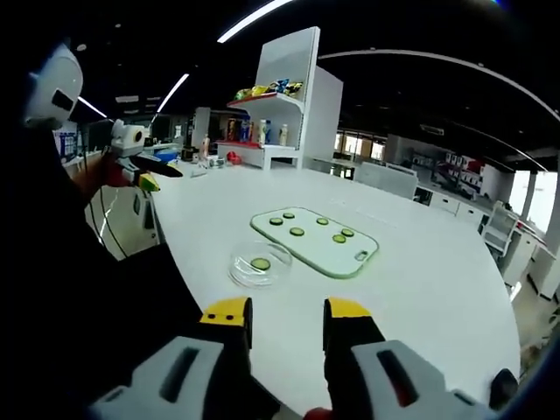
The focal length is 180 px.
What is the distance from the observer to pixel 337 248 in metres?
0.38

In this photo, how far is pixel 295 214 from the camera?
522 millimetres

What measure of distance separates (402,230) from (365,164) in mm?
877

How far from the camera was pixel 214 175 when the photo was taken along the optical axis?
2.988ft

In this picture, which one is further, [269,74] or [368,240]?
[269,74]

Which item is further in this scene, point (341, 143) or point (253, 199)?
point (341, 143)

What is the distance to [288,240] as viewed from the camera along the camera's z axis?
1.267 feet

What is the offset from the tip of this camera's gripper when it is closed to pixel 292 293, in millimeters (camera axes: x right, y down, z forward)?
(-7, 68, 126)

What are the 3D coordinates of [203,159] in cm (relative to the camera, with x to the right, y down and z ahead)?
(-62.6, -36.8, 119.4)

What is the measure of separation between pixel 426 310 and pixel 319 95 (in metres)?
3.56

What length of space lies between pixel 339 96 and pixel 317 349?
427.6cm

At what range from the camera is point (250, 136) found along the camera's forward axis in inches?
52.01

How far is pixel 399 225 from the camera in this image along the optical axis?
1.824 ft

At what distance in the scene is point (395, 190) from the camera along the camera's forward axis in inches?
43.48

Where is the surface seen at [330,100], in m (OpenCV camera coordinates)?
(0.804, -2.211, 3.160)

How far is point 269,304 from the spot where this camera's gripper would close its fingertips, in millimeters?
130

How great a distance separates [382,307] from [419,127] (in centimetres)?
636.8

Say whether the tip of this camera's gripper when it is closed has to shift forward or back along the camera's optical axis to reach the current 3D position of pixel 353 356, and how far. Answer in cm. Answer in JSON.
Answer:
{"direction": "back", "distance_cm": 7.5}

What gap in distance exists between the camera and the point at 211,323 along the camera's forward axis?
67mm

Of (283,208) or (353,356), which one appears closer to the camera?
(353,356)

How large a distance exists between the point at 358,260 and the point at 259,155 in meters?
1.03

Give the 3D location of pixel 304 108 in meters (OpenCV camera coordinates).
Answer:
(0.108, -0.786, 1.271)

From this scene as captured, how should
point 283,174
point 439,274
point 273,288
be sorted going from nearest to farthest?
point 273,288
point 439,274
point 283,174

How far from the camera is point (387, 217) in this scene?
24.22 inches

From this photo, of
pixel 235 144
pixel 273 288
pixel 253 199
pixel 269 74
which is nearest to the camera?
pixel 273 288

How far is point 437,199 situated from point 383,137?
4009mm

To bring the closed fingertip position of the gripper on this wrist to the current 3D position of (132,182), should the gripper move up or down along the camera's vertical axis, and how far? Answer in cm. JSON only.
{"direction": "up", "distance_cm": 10.8}
